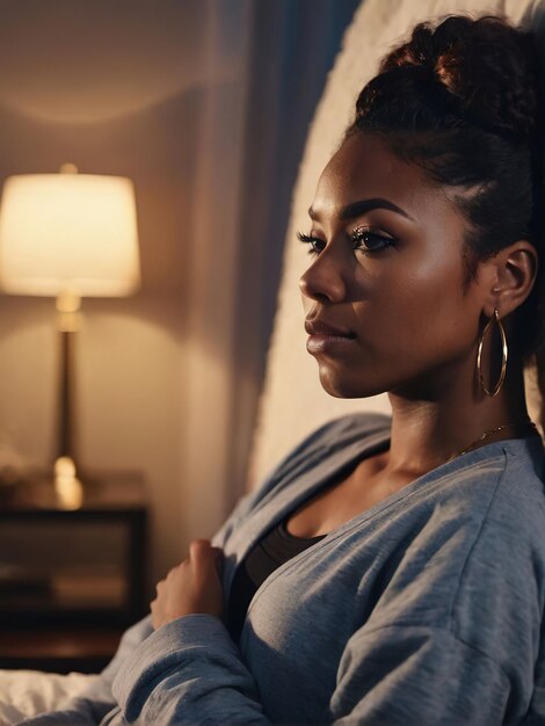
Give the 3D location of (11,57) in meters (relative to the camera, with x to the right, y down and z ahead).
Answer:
(-0.71, -0.83, 2.76)

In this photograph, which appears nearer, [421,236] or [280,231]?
[421,236]

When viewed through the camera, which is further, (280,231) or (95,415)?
(95,415)

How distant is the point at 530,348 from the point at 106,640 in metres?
1.63

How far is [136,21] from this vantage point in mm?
2795

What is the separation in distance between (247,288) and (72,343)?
478 millimetres

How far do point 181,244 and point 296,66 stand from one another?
68 cm

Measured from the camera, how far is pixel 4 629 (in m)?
2.43

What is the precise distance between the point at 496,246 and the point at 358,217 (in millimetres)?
131

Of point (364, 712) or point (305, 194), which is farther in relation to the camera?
point (305, 194)

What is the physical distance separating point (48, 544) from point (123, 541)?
0.85ft

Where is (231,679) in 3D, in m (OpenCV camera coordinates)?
(-0.04, 0.29, 0.93)

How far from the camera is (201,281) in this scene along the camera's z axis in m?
2.69

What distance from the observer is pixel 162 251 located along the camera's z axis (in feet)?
9.37

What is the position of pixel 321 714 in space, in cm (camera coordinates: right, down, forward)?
(4, 31, 89)

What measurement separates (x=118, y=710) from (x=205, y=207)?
176 centimetres

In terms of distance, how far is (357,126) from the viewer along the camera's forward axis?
40.7 inches

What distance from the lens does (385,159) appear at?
96cm

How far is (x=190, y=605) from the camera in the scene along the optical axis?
109cm

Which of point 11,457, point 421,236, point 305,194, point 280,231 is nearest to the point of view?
point 421,236

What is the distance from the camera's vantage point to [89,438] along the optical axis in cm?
288

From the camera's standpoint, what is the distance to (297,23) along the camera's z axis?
7.62ft

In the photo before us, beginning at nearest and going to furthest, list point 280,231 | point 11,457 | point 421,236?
point 421,236 → point 280,231 → point 11,457
